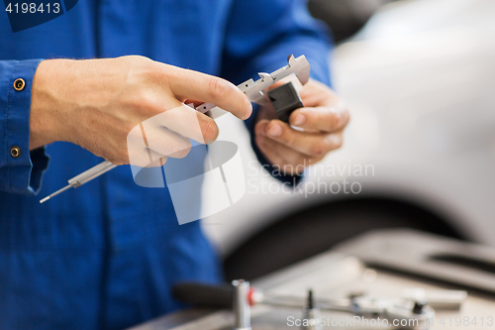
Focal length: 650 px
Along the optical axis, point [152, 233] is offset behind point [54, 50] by seventeen centimetres.
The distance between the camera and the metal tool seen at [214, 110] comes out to forty-seven centimetres.
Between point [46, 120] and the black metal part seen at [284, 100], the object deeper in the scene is the black metal part seen at [284, 100].
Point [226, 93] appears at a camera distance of forty-five centimetres.
